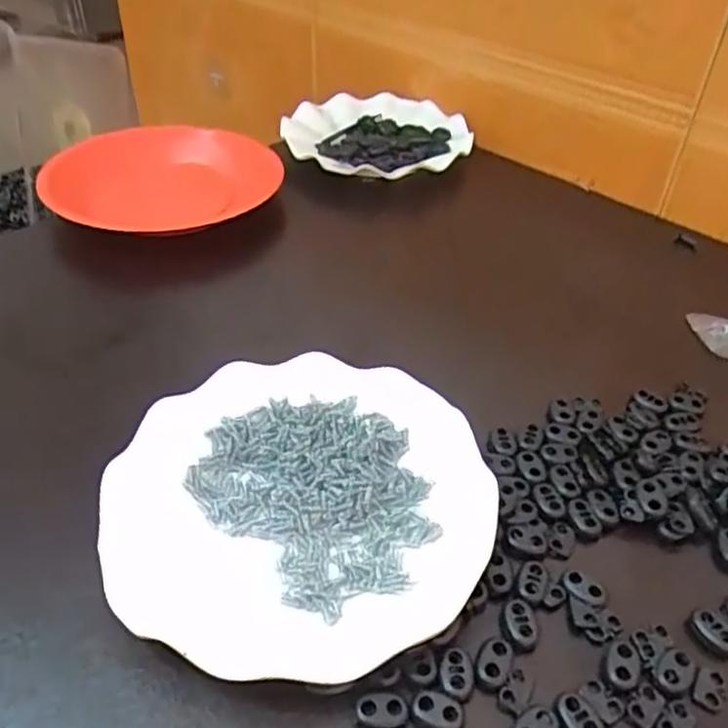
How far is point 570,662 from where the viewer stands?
29.1cm

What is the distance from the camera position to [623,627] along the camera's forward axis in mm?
300

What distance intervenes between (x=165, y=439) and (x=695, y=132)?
0.462m

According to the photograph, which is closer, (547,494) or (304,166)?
(547,494)

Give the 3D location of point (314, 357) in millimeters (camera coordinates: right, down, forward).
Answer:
(-28, -4, 390)

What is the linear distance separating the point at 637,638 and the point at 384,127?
532mm

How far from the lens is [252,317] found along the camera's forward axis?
0.569 meters

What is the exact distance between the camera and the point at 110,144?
1.949ft

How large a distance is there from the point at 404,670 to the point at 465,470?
102 millimetres

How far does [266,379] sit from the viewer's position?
38.0 cm

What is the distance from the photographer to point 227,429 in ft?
1.188

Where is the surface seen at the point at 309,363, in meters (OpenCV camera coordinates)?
(-0.031, 0.000, 0.389)

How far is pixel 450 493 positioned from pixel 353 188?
0.352 metres

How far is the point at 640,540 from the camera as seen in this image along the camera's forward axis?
0.340 m

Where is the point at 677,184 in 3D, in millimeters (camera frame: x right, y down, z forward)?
(259, -148, 559)

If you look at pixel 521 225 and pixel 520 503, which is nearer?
pixel 520 503

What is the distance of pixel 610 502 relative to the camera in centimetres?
34.7

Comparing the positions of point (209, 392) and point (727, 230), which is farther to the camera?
point (727, 230)

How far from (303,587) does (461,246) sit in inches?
14.97

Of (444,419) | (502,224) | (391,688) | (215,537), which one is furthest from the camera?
(502,224)

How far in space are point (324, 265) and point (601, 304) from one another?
10.91 inches

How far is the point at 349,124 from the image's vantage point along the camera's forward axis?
676 mm

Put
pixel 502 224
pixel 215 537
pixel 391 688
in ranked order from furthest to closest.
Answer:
pixel 502 224 → pixel 215 537 → pixel 391 688
